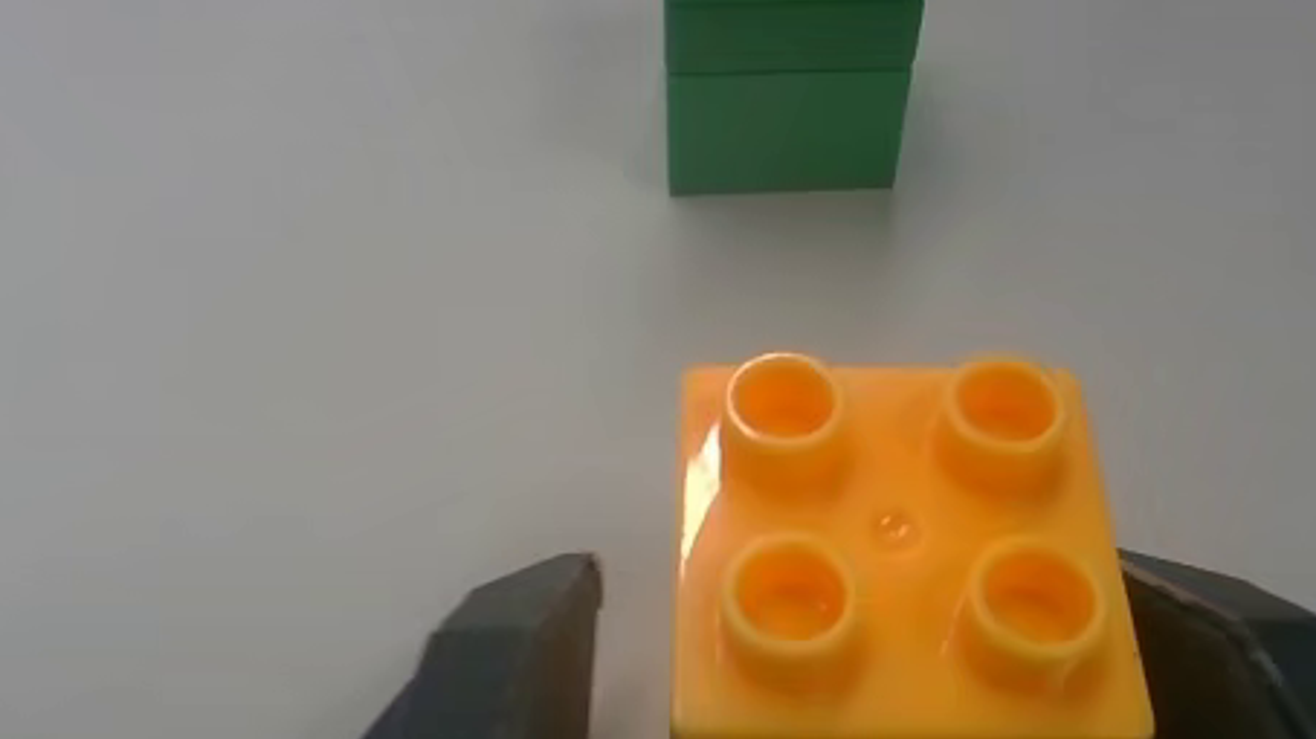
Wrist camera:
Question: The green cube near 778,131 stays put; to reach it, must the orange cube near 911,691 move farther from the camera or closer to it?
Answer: farther

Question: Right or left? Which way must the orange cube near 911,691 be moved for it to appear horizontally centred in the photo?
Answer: left

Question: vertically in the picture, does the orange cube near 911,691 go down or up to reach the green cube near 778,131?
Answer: up

